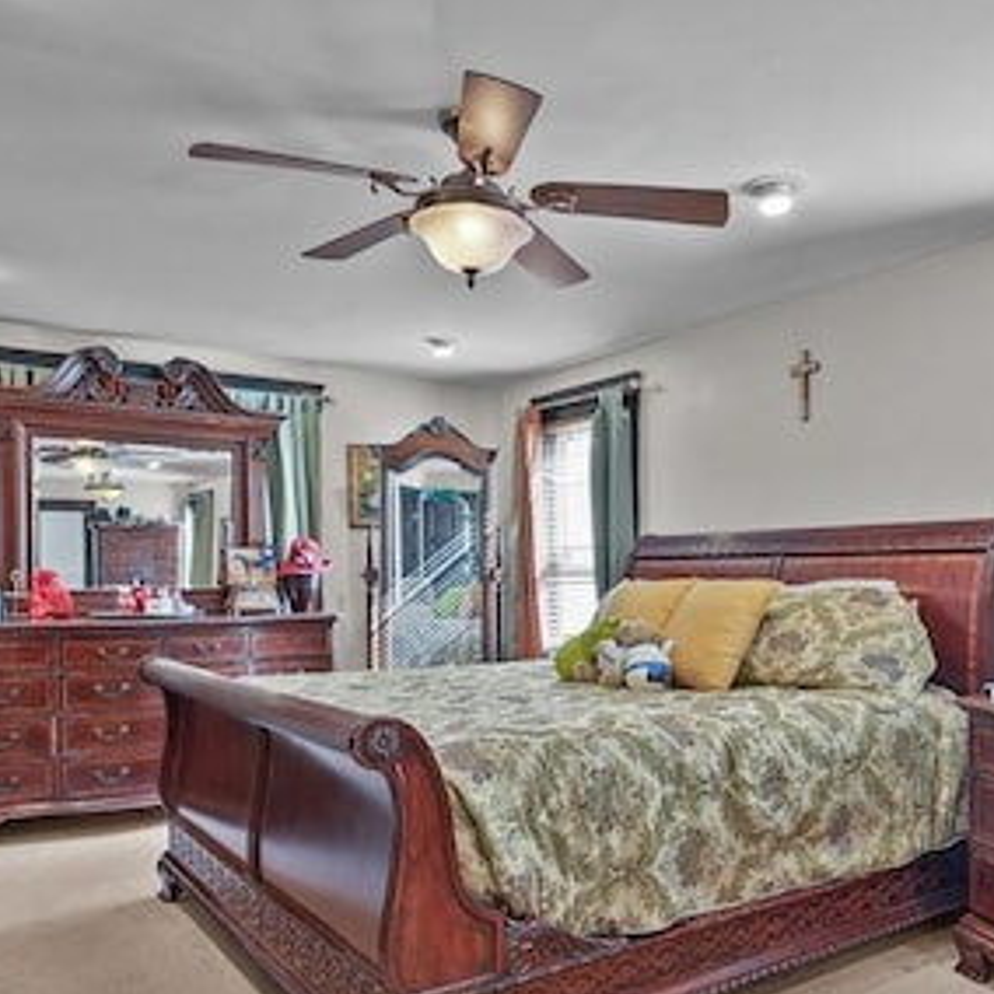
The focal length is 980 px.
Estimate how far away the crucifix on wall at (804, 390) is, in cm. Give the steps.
Endpoints: (812, 350), (798, 420)
Physical span ≈ 32.0 cm
Apparent span = √((812 − 798)² + (420 − 350)²) = 71 px
Depth = focal length × physical span / apparent span = 980 × 32.0 / 71 = 441.7 cm
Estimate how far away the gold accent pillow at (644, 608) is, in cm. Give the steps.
Endpoints: (594, 620), (695, 580)
Physical span ≈ 43.7 cm
Apparent span = √((695 − 594)² + (620 − 580)²) = 109 px
Depth = focal length × physical span / apparent span = 980 × 43.7 / 109 = 392.9 cm
